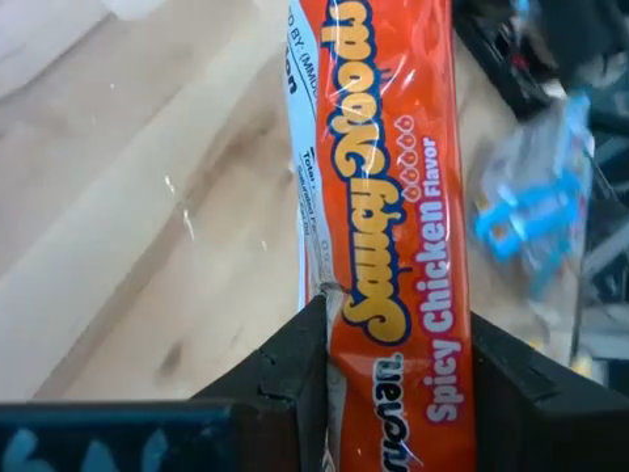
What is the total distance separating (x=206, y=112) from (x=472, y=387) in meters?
0.262

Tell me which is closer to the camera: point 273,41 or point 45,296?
point 45,296

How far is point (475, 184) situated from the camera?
1.517 ft

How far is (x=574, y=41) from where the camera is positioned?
0.189 metres

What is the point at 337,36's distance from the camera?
8.8 centimetres

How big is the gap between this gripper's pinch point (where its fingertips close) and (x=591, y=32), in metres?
0.176

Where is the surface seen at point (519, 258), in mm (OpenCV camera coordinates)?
(225, 25, 450)

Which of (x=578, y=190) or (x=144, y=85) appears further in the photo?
(x=578, y=190)

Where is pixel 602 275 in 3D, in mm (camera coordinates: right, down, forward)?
(432, 60, 603)

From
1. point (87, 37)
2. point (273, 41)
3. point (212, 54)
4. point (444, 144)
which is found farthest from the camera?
point (273, 41)

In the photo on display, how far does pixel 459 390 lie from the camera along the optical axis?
75 millimetres

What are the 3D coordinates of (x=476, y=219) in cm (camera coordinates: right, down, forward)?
(17.1, -1.7, 43.6)

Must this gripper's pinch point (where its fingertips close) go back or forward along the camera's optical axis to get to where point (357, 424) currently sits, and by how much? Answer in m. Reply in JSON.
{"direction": "back", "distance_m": 0.029}

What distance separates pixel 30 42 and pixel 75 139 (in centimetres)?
5.5

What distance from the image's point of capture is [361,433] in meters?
0.079

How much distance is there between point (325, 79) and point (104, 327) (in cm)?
19.9

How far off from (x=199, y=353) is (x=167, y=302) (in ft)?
0.118

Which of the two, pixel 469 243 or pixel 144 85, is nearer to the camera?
pixel 144 85

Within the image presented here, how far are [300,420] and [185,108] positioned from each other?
0.259 metres

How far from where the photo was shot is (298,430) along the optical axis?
0.059m

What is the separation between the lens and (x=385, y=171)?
8.2 cm

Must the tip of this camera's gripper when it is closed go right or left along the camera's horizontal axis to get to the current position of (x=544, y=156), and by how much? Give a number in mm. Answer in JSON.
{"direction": "right", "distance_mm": 193}

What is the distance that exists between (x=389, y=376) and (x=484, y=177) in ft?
1.398

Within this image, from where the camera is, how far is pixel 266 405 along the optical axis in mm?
56

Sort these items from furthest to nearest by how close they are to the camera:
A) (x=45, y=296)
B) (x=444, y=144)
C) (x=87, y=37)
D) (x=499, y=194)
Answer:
(x=499, y=194) > (x=87, y=37) > (x=45, y=296) > (x=444, y=144)

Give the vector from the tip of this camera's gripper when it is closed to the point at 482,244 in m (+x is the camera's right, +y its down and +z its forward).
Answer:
(0.166, -0.011, 0.342)

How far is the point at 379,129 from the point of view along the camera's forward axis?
0.083m
